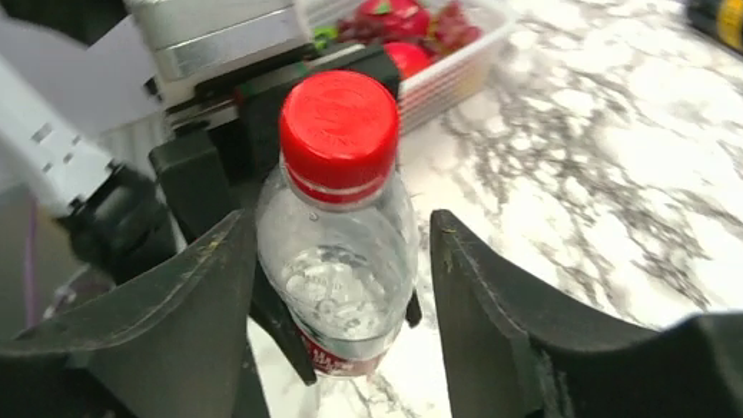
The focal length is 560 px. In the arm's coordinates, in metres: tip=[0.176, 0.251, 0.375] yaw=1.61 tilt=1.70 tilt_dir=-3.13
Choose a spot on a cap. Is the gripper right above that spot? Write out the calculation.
Cap: at (340, 116)
Spot straight below the gripper: (341, 223)
Offset right in the picture ≈ 0.005 m
Offset up in the picture ≈ 0.013 m
Picture right, in the arm's axes = (cos(yaw), sin(yaw)) = (cos(1.61), sin(1.61)) = (-0.039, 0.999)
Picture up, in the arm's axes = (-sin(yaw), cos(yaw)) = (-0.999, -0.039)
Move = offset right × picture right + offset up × picture up = 0.005 × (-0.039, 0.999) + 0.013 × (-0.999, -0.039) = (-0.013, 0.004) m
New position = tip + move = (0.176, 0.251) + (-0.013, 0.004) = (0.163, 0.255) m
Length of the move = √((-0.013)² + 0.004²) = 0.014 m
Lined up (within 0.02 m)? 0.014 < 0.02, so yes
